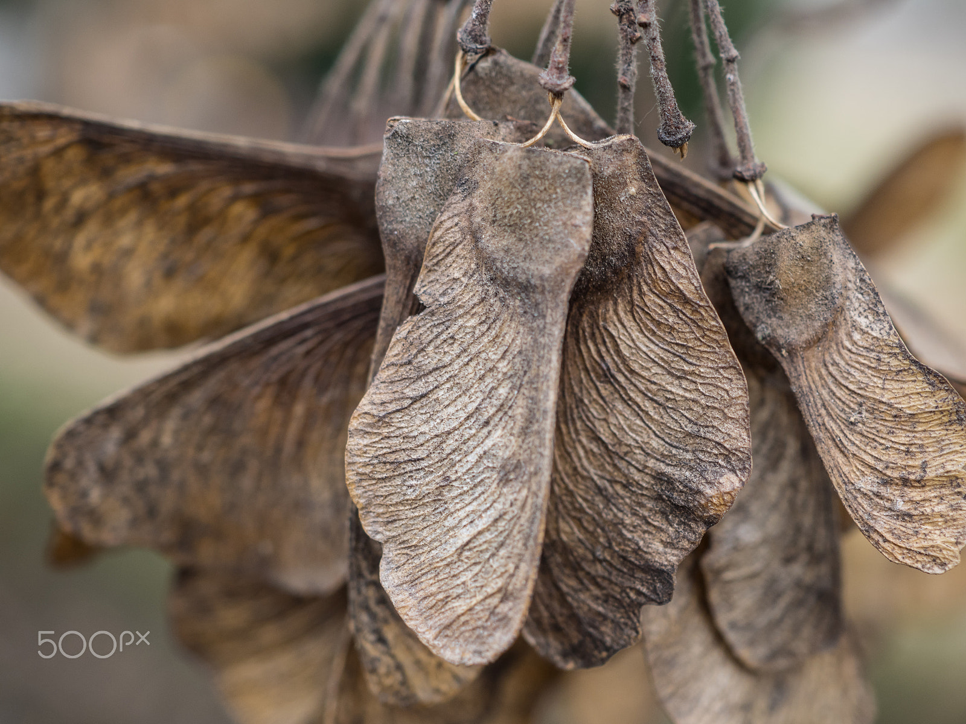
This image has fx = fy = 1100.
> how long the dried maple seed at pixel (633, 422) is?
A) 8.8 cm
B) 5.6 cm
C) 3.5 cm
C
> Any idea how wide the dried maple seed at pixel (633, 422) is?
1.3 cm
